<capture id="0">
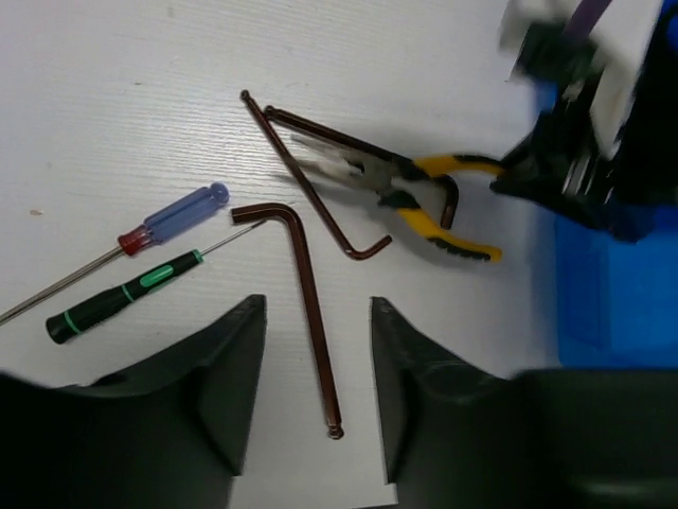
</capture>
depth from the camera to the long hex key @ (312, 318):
29.4 cm.
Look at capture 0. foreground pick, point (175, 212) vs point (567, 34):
Point (567, 34).
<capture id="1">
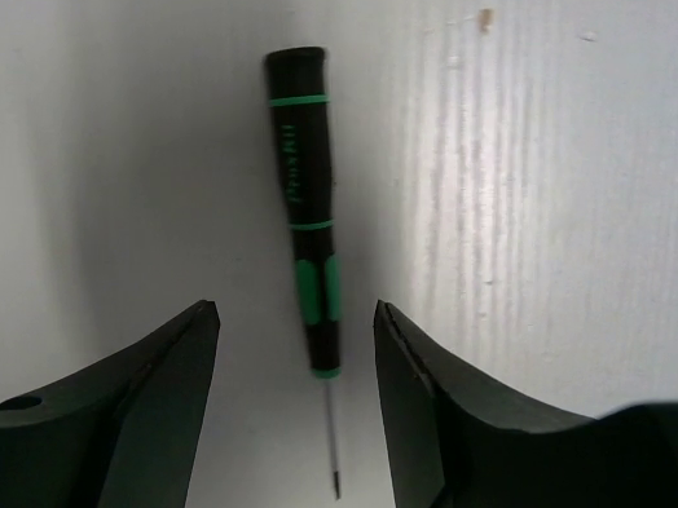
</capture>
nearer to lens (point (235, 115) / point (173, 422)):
Point (173, 422).
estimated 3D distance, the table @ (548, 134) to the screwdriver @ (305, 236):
7.8 cm.
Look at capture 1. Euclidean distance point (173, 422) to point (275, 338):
6.6 cm.
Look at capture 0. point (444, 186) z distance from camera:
32.4 cm.
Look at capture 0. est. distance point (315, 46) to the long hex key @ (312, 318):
19.3 cm.
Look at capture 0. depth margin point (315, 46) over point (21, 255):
4.2 cm.
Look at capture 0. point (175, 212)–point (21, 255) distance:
9.5 cm.
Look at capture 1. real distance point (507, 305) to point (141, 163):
12.4 cm.
